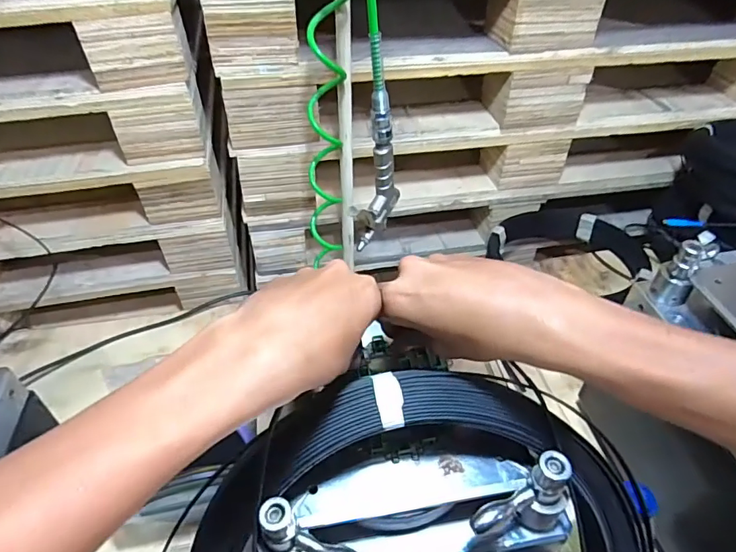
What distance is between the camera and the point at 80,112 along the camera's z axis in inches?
25.97

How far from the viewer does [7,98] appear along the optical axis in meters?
0.647

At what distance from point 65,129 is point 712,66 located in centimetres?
115.2

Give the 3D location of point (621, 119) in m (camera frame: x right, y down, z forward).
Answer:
(0.447, -0.277, 0.849)

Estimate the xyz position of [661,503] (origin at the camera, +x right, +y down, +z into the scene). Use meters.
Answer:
(0.334, 0.258, 0.564)

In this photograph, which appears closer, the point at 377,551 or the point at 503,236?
the point at 377,551

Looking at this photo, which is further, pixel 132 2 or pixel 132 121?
pixel 132 121

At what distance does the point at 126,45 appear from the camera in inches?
24.53

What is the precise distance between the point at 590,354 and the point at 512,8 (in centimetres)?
60.6

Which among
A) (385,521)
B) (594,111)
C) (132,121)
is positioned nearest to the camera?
(385,521)

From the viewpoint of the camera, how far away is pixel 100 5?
591mm

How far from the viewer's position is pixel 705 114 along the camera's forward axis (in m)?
0.830

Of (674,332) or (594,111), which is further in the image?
(594,111)

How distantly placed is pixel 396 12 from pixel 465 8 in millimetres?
166

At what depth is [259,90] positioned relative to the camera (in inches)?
27.11

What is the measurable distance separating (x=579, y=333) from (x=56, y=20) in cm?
69.0

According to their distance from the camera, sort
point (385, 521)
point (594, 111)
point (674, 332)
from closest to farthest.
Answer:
point (674, 332) < point (385, 521) < point (594, 111)

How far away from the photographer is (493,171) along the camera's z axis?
0.892 m

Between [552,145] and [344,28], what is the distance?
1.442 ft

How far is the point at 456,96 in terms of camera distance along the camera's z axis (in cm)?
92.2

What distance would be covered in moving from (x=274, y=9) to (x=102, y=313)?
700mm

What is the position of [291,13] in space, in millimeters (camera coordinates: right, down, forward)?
(-101, -348, 626)

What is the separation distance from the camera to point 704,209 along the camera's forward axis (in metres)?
0.787
